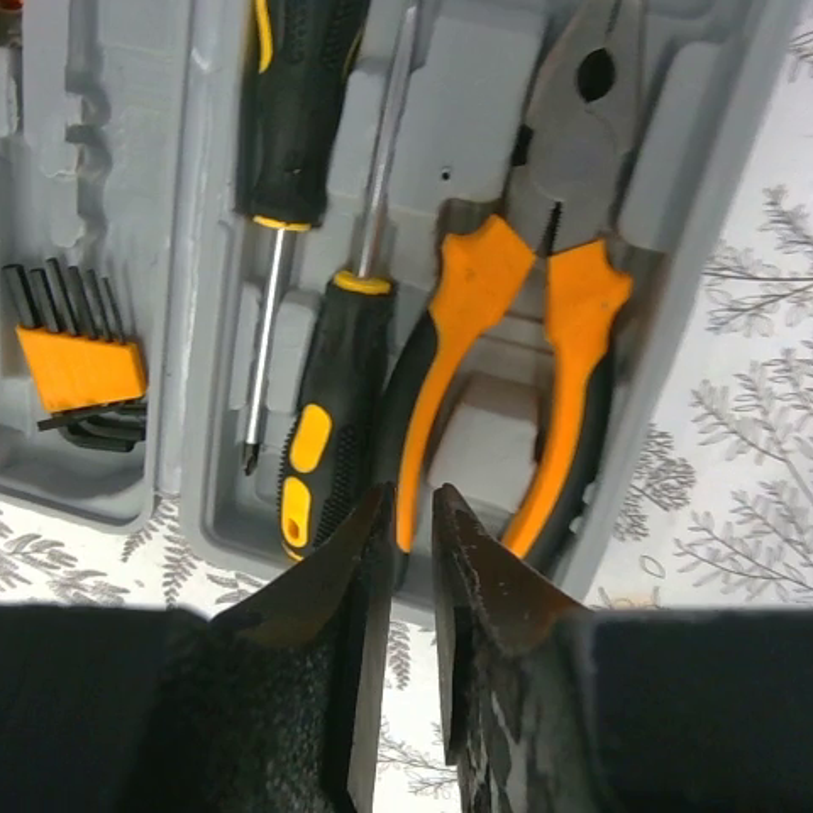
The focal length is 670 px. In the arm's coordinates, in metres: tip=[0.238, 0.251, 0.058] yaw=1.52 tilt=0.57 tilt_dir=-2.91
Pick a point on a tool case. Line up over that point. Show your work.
Tool case: at (80, 144)
Where the gripper would land: (432, 450)
Error right in the picture: about -0.093 m
Error up in the picture: about 0.077 m
Picture right, in the arm's axes = (cos(yaw), sin(yaw)) = (cos(1.52), sin(1.52)) = (0.051, 0.999)
Picture up, in the arm's axes = (-sin(yaw), cos(yaw)) = (-0.999, 0.051)
Move = error right * picture right + error up * picture up = -0.093 * (0.051, 0.999) + 0.077 * (-0.999, 0.051) = (-0.082, -0.089) m
Target = tip + move = (0.238, 0.251) + (-0.082, -0.089) = (0.156, 0.162) m
Distance to move = sqrt((-0.082)^2 + (-0.089)^2) = 0.121 m
Lined up to begin with (within 0.02 m)? 0.121 >= 0.02, so no
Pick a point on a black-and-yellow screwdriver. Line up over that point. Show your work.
Black-and-yellow screwdriver: at (326, 458)
Where the gripper would land: (432, 450)
Error right in the picture: about -0.028 m
Error up in the picture: about -0.003 m
Picture right, in the arm's axes = (cos(yaw), sin(yaw)) = (cos(1.52), sin(1.52)) = (0.051, 0.999)
Picture up, in the arm's axes = (-sin(yaw), cos(yaw)) = (-0.999, 0.051)
Move = error right * picture right + error up * picture up = -0.028 * (0.051, 0.999) + (-0.003) * (-0.999, 0.051) = (0.002, -0.028) m
Target = tip + move = (0.238, 0.251) + (0.002, -0.028) = (0.240, 0.223) m
Distance to move = sqrt(0.002^2 + (-0.028)^2) = 0.028 m
Lined up to begin with (within 0.02 m)? 0.028 >= 0.02, so no
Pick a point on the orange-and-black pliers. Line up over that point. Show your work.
Orange-and-black pliers: at (576, 139)
Where the gripper would land: (432, 450)
Error right in the picture: about 0.032 m
Error up in the picture: about 0.076 m
Picture right, in the arm's axes = (cos(yaw), sin(yaw)) = (cos(1.52), sin(1.52)) = (0.051, 0.999)
Picture up, in the arm's axes = (-sin(yaw), cos(yaw)) = (-0.999, 0.051)
Move = error right * picture right + error up * picture up = 0.032 * (0.051, 0.999) + 0.076 * (-0.999, 0.051) = (-0.074, 0.036) m
Target = tip + move = (0.238, 0.251) + (-0.074, 0.036) = (0.164, 0.287) m
Distance to move = sqrt((-0.074)^2 + 0.036^2) = 0.082 m
Lined up to begin with (within 0.02 m)? 0.082 >= 0.02, so no
